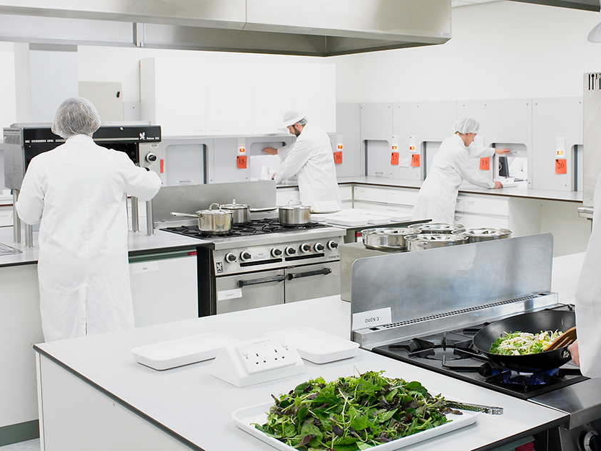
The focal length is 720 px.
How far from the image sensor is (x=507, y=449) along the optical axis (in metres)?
1.39

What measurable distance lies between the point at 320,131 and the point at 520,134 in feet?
6.15

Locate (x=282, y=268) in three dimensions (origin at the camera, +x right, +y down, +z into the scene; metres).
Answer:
(-0.11, 0.25, 4.26)

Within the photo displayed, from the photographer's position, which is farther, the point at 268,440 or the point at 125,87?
the point at 125,87

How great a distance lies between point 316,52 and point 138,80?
411 cm

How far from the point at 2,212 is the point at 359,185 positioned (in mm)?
3547

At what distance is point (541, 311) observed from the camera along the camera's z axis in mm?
2080

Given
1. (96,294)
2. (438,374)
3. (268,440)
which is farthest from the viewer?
(96,294)

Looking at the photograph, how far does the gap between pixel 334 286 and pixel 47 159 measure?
6.10 ft

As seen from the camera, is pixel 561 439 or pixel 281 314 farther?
pixel 281 314

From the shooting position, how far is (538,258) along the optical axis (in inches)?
95.8

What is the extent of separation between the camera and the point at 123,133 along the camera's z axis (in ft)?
13.0

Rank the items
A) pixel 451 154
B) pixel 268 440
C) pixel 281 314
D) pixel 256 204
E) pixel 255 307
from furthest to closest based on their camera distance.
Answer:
pixel 451 154 → pixel 256 204 → pixel 255 307 → pixel 281 314 → pixel 268 440

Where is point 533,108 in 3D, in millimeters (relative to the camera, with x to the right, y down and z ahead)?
(2132, -1066, 6463)

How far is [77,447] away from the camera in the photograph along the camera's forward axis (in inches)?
77.7

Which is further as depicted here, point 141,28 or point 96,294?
point 96,294

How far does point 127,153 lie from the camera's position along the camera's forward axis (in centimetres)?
415

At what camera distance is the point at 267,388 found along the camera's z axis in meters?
1.70

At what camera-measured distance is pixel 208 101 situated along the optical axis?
22.3 ft

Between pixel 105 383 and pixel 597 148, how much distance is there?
185 centimetres

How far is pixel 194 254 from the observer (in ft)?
12.8

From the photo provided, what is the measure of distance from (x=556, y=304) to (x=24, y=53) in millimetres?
4786

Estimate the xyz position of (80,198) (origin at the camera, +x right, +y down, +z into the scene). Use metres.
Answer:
(-1.03, -0.13, 3.42)
